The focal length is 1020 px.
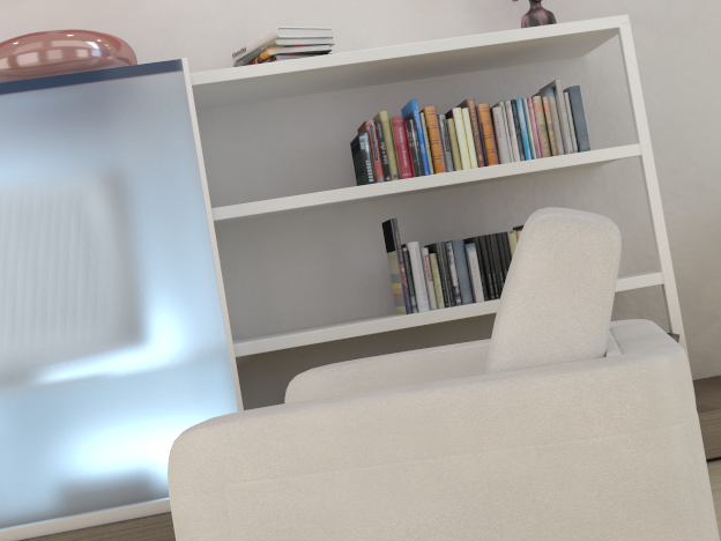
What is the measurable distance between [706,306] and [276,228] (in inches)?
69.3

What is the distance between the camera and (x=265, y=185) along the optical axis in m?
3.92

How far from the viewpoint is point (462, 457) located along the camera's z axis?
171cm

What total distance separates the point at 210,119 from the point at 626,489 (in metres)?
2.62

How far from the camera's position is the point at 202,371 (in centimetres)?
319

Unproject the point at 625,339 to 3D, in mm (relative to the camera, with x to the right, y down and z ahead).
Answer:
(519, 134, 2026)

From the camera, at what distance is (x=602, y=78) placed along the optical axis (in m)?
4.14

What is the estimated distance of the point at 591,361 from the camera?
1.74 meters

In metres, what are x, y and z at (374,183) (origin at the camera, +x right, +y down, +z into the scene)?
(0.05, -0.30, 3.56)

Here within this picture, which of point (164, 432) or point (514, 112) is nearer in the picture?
point (164, 432)

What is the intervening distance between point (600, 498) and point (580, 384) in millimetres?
186

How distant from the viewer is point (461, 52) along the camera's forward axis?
365cm

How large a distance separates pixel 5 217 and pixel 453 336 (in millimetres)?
1759

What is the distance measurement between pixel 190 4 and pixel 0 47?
0.87m

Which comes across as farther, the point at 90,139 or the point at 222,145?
the point at 222,145

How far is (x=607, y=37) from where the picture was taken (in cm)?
382

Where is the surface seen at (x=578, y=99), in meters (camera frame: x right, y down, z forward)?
(0.78, -0.61, 3.69)

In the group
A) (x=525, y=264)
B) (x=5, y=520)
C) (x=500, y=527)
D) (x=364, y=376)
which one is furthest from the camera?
(x=5, y=520)

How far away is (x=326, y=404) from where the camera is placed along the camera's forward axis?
69.6 inches

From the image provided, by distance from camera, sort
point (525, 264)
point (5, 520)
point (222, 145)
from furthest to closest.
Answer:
point (222, 145)
point (5, 520)
point (525, 264)

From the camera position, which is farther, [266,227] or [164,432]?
[266,227]

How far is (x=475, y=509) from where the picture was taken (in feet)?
5.60

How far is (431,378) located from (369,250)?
152 centimetres
